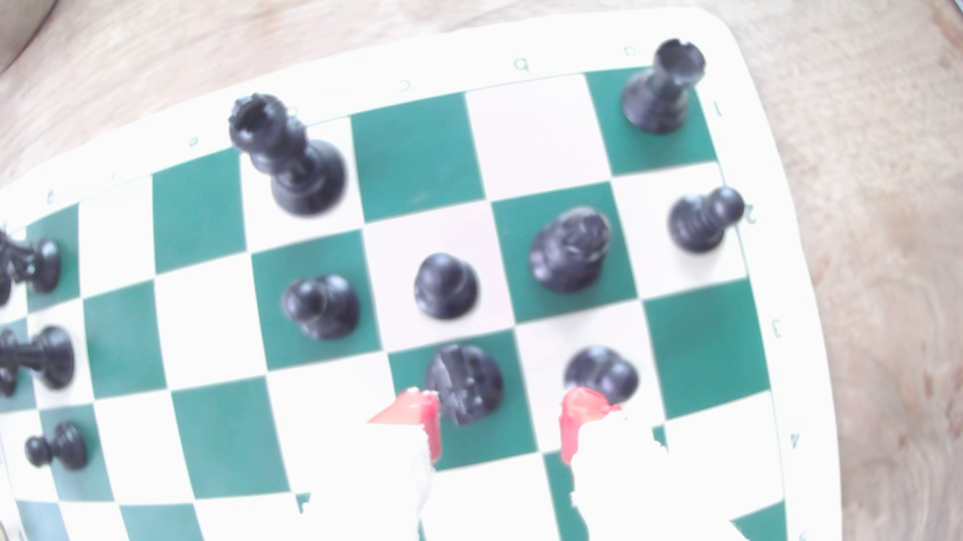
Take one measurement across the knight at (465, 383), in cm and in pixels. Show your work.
True span ≈ 2.0 cm
Edge pixels: (445, 345), (484, 418)
Span in pixels = √((484 − 445)² + (418 − 345)²) = 83 px
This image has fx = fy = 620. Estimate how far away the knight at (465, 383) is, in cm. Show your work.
Depth = focal length × true span / span in pixels = 620 × 2.0 / 83 = 14.9 cm
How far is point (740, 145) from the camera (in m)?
0.19
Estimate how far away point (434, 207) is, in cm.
18.1
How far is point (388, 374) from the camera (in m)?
0.17
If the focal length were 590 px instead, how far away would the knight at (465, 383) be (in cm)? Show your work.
Depth = focal length × true span / span in pixels = 590 × 2.0 / 83 = 14.2 cm
